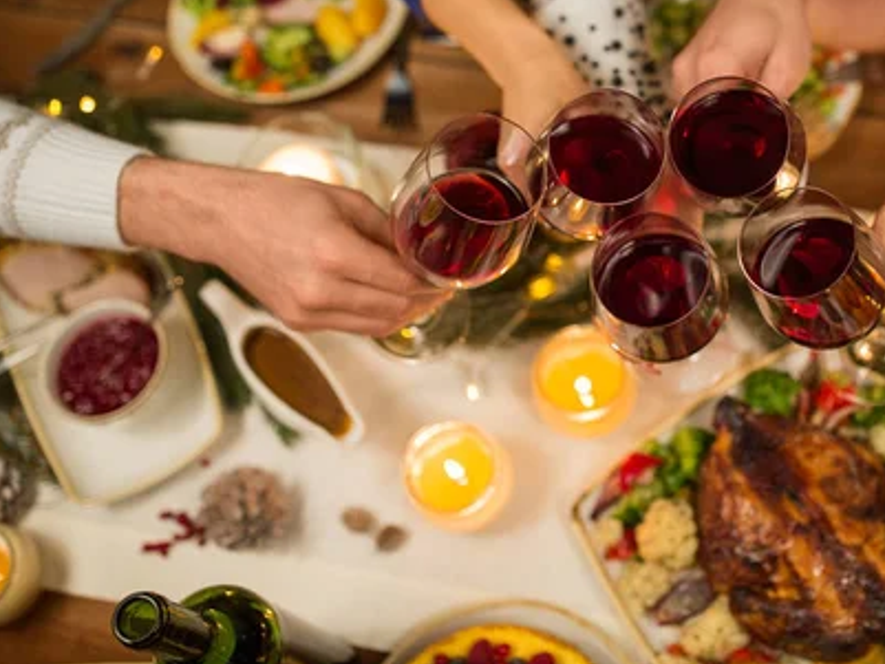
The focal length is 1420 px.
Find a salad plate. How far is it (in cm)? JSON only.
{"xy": [281, 12], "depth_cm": 137.5}
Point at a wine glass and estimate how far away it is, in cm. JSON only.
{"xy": [464, 219], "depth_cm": 96.1}
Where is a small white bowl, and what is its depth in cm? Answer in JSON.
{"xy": [261, 391], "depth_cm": 112.3}
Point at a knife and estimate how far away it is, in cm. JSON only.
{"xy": [115, 3], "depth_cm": 137.2}
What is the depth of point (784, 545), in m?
1.056
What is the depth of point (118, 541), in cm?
113.3
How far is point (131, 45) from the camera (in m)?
1.361
